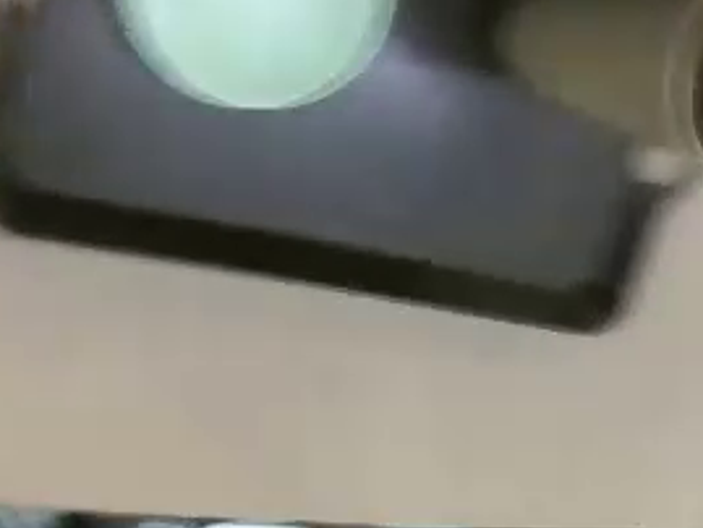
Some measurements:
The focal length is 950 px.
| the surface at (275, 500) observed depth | 0.561 m |
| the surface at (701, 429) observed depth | 0.679 m |
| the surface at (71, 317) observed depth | 0.480 m |
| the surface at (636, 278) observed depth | 0.580 m |
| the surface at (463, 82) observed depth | 0.517 m |
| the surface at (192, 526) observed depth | 0.694 m |
